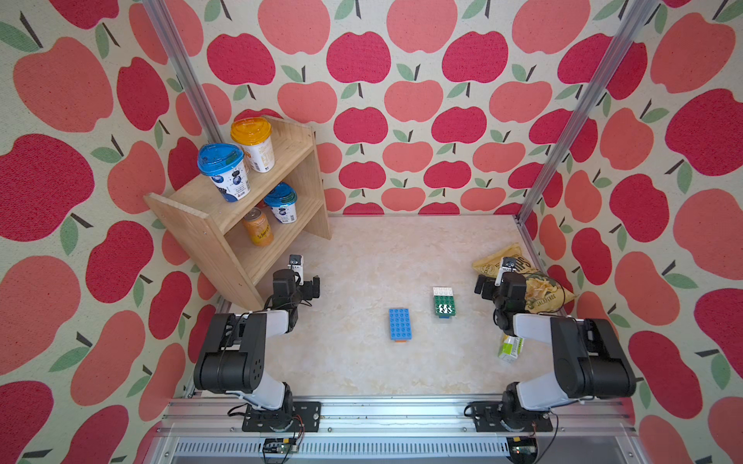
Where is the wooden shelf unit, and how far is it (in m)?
(258, 199), 0.684 m
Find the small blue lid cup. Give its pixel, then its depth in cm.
(282, 198), 84.7 cm
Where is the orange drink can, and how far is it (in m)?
(259, 228), 0.798 m
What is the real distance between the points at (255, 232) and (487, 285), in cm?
70.9
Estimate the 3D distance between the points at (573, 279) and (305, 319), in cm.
91.0
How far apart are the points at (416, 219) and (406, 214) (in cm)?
6.2
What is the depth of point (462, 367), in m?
0.838
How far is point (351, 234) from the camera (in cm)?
117.7
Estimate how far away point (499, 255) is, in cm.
105.6
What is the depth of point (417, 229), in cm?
119.6
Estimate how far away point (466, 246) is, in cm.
113.6
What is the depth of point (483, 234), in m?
1.176
